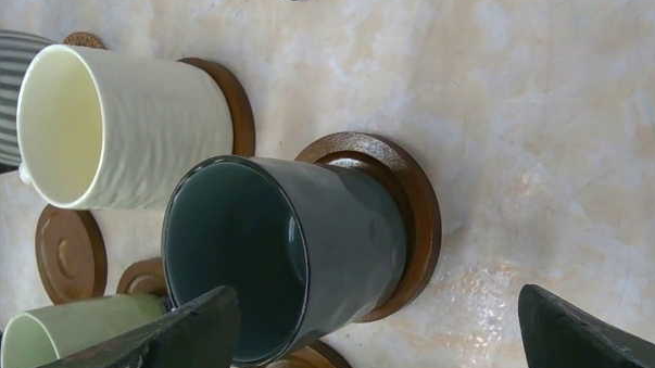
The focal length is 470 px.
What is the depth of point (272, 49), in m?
0.299
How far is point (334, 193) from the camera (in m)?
0.206
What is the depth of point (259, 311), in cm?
24.0
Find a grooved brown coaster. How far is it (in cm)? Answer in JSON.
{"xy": [68, 236], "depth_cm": 43.6}
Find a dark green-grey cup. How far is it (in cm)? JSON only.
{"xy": [282, 228], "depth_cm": 27.1}
